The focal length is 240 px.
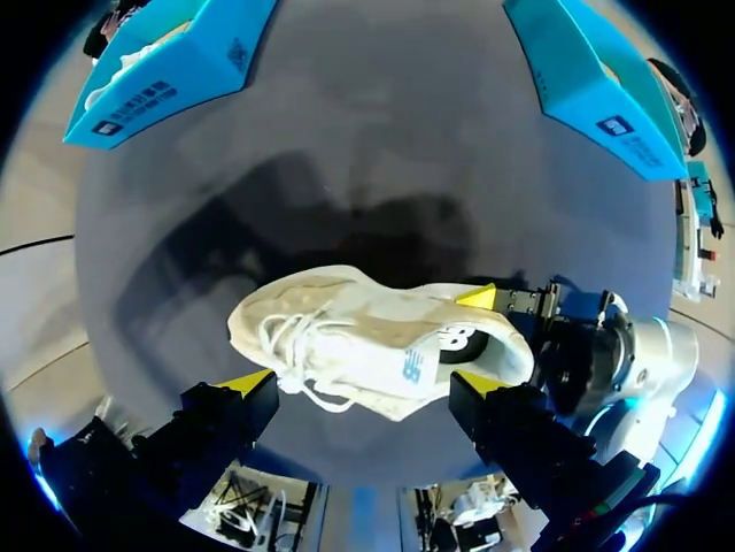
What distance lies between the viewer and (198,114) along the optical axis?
0.22 meters

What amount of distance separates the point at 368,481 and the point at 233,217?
47.2 centimetres

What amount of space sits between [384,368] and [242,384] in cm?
10.4

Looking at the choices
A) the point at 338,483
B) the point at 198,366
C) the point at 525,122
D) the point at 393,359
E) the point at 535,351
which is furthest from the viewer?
the point at 338,483

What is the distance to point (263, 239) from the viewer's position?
253mm

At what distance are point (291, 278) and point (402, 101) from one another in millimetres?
232

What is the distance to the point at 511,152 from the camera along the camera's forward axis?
22.5 centimetres

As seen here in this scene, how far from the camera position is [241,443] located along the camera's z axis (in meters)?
0.06

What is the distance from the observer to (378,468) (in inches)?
12.66

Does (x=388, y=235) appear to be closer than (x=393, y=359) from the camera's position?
No

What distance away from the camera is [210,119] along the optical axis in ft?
0.72

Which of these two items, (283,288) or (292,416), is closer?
(283,288)

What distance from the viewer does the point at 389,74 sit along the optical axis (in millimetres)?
210

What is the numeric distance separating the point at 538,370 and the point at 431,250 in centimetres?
16.9

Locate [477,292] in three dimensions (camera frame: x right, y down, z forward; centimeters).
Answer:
(10.3, 1.0, 20.7)

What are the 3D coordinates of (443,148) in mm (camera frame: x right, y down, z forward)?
(87, -146, 229)

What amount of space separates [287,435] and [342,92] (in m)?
0.48

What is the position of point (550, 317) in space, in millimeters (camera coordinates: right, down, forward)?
(173, 34, 177)

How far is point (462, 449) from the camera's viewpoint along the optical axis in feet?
1.02

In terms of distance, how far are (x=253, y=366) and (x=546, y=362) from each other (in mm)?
340

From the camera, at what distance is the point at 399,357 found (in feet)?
0.52

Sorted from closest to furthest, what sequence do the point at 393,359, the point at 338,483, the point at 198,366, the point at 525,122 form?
1. the point at 393,359
2. the point at 525,122
3. the point at 198,366
4. the point at 338,483

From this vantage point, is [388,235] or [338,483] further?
[338,483]
